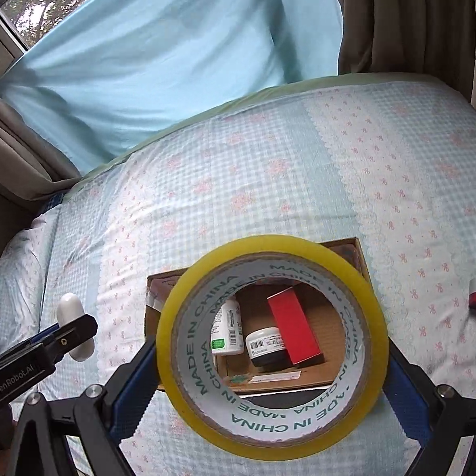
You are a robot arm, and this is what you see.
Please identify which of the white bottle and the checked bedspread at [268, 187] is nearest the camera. the white bottle
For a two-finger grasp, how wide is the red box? 41 millimetres
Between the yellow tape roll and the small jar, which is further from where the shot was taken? the small jar
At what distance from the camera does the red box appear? 330 millimetres
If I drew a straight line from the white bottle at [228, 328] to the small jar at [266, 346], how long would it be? 65 millimetres
